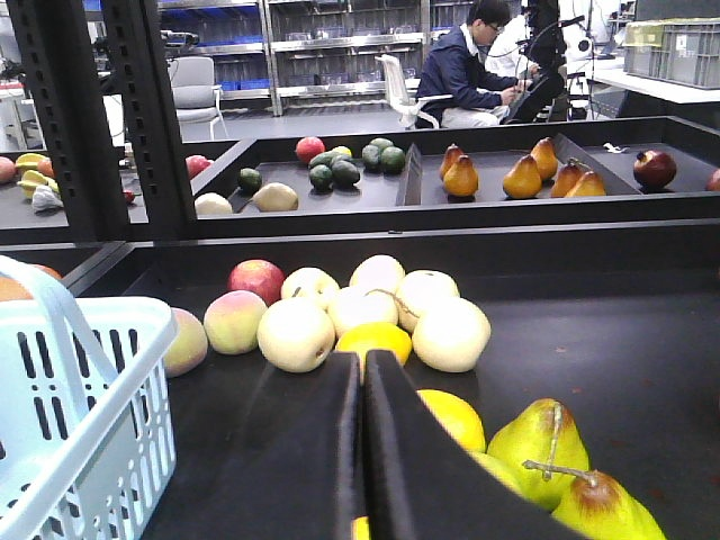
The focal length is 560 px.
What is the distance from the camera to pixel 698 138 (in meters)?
1.338

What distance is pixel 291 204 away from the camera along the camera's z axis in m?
1.093

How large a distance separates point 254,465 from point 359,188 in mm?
1245

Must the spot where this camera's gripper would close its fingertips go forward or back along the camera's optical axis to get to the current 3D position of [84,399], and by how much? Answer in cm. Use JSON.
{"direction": "forward", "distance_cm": 21.2}

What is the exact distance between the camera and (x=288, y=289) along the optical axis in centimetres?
69.4

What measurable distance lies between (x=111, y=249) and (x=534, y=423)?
68.4cm

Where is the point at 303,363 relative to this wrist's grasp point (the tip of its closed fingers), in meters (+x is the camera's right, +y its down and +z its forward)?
(-0.060, 0.089, 0.484)

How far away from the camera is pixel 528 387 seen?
1.880 feet

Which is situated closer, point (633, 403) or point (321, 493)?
point (321, 493)

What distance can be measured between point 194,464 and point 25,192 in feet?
3.940

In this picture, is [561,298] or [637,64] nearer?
[561,298]

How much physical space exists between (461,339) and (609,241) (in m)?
0.353

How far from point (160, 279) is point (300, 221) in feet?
0.779

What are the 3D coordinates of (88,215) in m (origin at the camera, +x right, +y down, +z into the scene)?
(-0.422, -0.061, 0.875)

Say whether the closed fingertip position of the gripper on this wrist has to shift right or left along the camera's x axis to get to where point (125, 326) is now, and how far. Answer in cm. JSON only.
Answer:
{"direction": "left", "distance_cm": 19.7}

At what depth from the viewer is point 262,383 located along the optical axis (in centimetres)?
61.5

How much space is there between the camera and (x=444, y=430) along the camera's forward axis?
0.276 ft

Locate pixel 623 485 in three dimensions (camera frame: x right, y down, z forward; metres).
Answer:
(0.211, 0.184, 0.447)

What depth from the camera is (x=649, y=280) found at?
778 mm

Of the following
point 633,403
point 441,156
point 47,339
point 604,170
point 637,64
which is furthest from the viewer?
point 637,64

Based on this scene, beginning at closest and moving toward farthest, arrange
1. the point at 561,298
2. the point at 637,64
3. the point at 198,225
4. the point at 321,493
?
the point at 321,493
the point at 561,298
the point at 198,225
the point at 637,64

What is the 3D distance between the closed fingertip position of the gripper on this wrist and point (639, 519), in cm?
30.8

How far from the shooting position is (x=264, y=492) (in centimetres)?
6.7

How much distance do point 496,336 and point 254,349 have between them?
0.961ft

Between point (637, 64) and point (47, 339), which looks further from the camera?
point (637, 64)

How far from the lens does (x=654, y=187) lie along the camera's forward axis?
44.77 inches

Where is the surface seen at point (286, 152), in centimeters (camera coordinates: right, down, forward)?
(-20.7, -29.3, 159.3)
